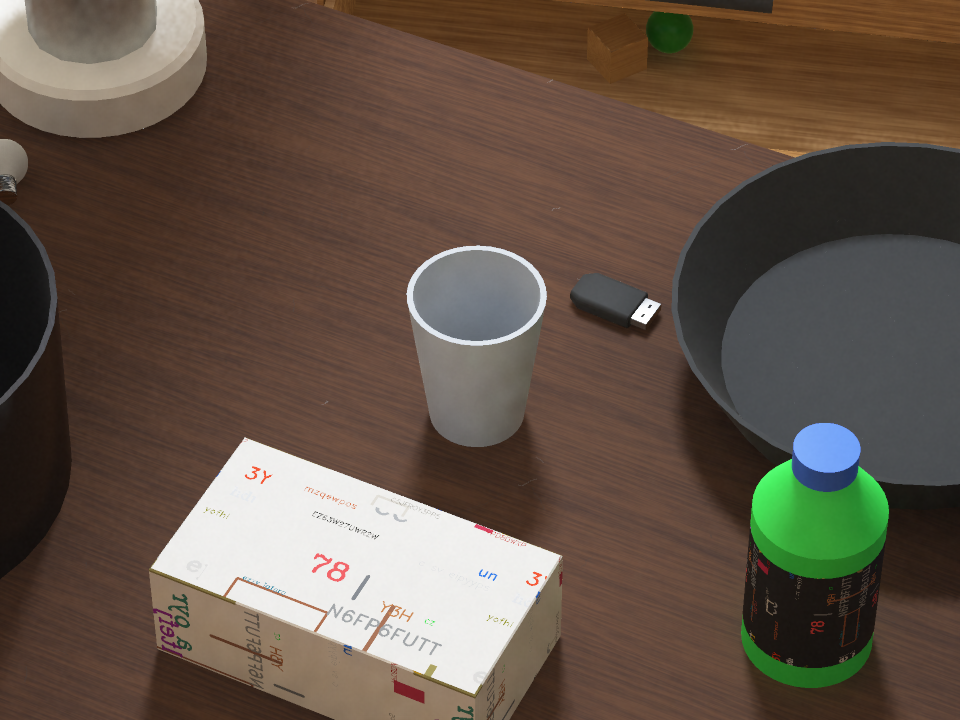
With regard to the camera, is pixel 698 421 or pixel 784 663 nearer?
pixel 784 663

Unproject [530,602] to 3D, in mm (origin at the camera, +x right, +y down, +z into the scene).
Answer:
(23, 111, 1589)

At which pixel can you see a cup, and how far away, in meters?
[476, 340], 1.748 meters

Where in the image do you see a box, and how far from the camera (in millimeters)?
[353, 596], 1591 millimeters

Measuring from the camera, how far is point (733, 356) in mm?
1772

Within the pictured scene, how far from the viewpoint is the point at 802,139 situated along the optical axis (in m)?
2.85

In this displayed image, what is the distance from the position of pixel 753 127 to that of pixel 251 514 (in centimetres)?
130.2

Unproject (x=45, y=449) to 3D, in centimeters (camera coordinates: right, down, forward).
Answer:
(-20.7, 4.3, 166.1)

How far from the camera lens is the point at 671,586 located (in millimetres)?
1673

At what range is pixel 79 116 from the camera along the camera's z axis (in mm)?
1874

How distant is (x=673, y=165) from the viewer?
1875mm

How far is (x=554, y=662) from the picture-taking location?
5.384ft

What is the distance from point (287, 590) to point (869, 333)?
0.36 metres

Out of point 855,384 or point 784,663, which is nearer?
point 784,663

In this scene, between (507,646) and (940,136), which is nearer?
(507,646)

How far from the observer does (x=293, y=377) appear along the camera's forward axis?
1.77 m

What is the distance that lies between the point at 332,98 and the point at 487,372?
285 millimetres

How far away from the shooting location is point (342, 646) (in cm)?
157.3

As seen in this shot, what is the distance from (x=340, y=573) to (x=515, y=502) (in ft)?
0.46
